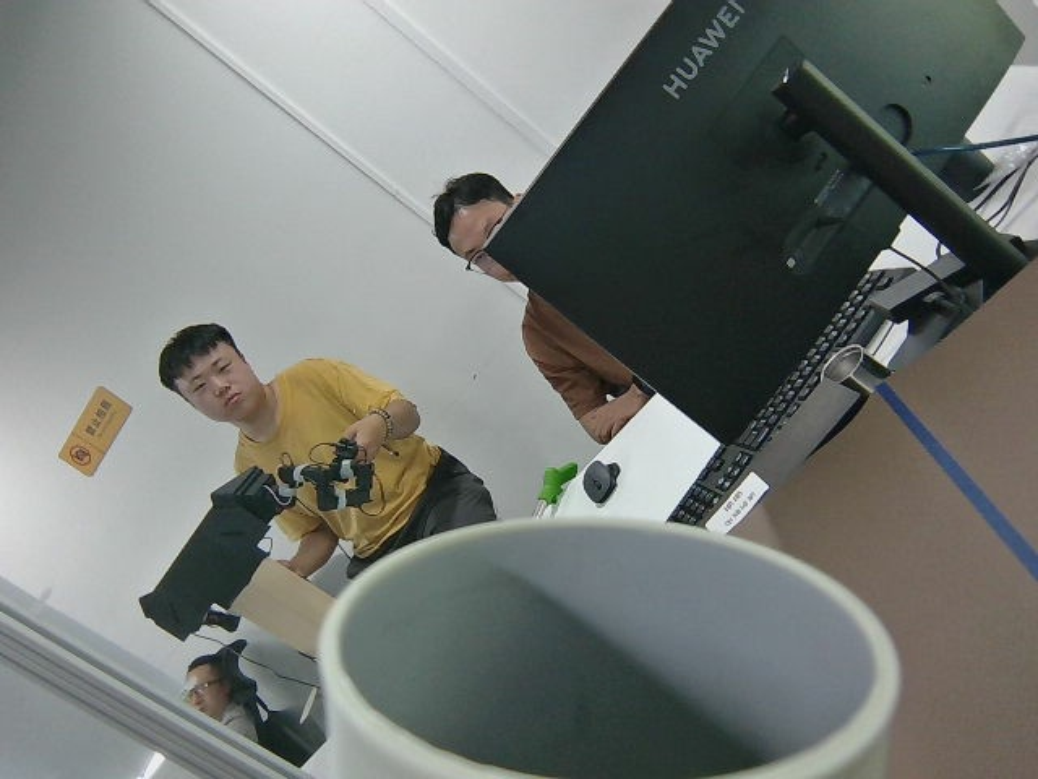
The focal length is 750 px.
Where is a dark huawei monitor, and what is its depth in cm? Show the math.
Position in the image: (698, 228)
Edges: (636, 47), (888, 244)
Size in the image = √((888 - 636)² + (244 - 47)²) = 320 px
Real size ≈ 31.9 cm
Distance = focal length · real size / size in the image = 750 · 31.9 / 320 = 74.8 cm
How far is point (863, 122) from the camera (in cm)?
63.8
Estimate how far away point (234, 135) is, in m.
2.49
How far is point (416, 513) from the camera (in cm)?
200.3
